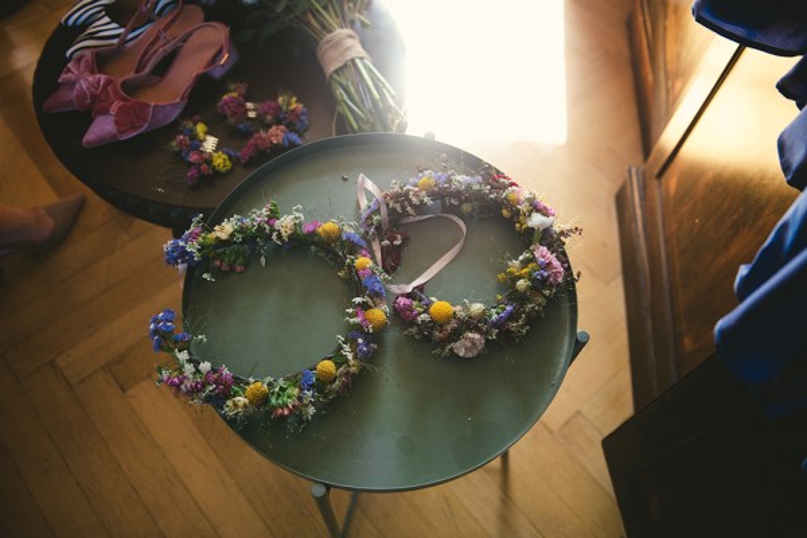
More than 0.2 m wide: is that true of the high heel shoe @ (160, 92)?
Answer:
No
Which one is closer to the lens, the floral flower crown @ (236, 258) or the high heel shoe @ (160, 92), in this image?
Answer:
The floral flower crown
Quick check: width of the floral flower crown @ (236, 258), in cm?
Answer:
Around 24.1 cm
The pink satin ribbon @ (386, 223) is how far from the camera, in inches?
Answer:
Around 31.0 in
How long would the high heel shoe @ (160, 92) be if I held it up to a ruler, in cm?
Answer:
Around 24.6 cm
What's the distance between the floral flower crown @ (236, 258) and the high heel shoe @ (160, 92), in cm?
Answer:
Around 31.3 cm
